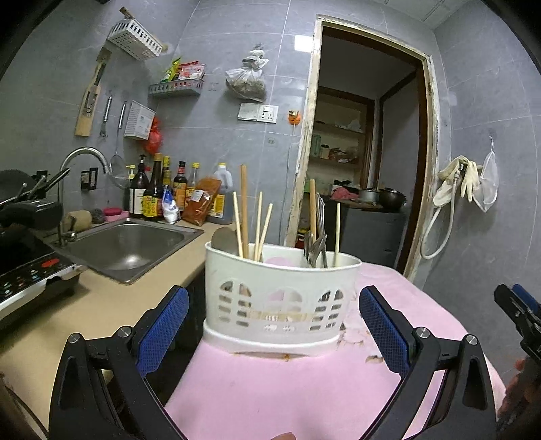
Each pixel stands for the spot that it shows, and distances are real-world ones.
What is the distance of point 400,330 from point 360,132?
2377 mm

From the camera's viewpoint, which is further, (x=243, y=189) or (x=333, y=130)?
(x=333, y=130)

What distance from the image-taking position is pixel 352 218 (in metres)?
1.259

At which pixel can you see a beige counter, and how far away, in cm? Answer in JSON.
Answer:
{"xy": [112, 305], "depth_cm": 23.2}

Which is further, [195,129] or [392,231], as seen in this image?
[392,231]

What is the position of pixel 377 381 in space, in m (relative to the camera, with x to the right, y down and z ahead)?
(0.129, 0.186, 0.178)

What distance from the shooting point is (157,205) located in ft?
2.312

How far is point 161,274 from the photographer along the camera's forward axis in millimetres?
367

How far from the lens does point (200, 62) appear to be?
76.1cm

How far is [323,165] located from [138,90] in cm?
190.1

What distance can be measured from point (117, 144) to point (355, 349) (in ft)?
3.242

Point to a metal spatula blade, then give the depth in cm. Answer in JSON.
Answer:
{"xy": [225, 239], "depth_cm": 24.4}

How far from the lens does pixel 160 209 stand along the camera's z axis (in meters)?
0.723

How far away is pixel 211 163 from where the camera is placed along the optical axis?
0.874m

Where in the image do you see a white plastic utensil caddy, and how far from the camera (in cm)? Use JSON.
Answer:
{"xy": [281, 291], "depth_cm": 20.6}

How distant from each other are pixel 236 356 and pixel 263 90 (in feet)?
3.018

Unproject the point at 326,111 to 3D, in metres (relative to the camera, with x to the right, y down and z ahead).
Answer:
(0.614, -1.313, 2.019)

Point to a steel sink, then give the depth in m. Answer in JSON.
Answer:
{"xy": [128, 247], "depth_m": 0.650}

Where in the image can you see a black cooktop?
(27, 278)

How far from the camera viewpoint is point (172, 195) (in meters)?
0.840

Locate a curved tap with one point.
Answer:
[87, 149]

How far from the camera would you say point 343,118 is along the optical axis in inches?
79.19

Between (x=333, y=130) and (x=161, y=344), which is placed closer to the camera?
(x=161, y=344)
